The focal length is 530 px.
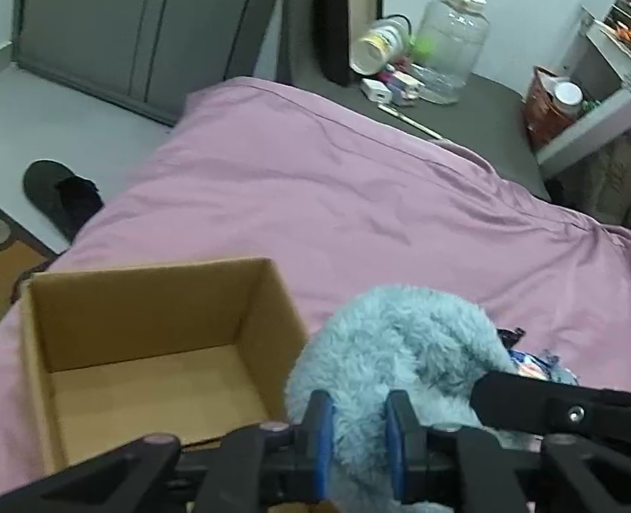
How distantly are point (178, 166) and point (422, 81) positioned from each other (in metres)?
0.562

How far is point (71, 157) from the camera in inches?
47.13

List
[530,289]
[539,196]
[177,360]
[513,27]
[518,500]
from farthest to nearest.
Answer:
[513,27] → [539,196] → [530,289] → [177,360] → [518,500]

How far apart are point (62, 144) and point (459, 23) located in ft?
3.198

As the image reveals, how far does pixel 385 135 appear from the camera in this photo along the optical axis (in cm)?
65.9

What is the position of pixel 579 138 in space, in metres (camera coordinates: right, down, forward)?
(0.425, -0.197, 0.768)

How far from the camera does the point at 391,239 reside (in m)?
0.535

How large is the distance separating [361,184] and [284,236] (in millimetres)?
127

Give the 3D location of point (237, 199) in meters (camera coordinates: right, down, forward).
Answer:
(-0.075, -0.054, 0.503)

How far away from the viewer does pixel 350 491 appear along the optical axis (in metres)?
0.147

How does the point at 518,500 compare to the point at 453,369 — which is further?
the point at 453,369

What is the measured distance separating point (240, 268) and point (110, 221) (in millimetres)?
180

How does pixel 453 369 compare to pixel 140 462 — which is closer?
pixel 140 462

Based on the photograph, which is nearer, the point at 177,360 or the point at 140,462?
the point at 140,462

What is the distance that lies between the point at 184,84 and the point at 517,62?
83.8 centimetres

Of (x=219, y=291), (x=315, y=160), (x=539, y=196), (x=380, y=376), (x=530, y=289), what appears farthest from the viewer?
(x=539, y=196)

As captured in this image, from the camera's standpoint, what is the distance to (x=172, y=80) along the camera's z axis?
4.361ft

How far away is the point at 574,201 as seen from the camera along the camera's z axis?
1.119 m

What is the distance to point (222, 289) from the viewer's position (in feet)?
1.125

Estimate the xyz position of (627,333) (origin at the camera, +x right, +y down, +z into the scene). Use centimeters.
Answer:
(36.4, 8.8, 53.9)

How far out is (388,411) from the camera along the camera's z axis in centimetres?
13.5

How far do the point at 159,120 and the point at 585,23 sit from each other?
3.591 ft

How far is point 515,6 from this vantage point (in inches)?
39.33
